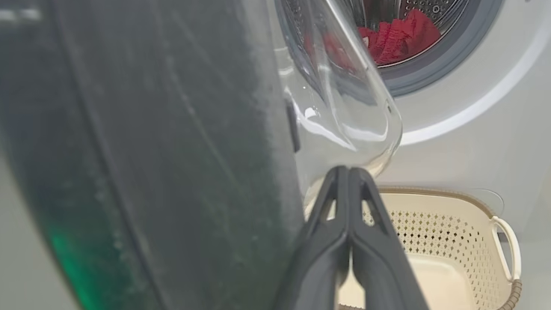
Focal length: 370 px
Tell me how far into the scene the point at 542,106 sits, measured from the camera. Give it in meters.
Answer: 0.439
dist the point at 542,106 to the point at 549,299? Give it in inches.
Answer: 14.5
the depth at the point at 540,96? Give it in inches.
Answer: 17.0
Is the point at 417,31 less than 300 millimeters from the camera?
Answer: no
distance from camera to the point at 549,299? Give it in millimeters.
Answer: 568
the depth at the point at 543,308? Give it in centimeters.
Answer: 55.6
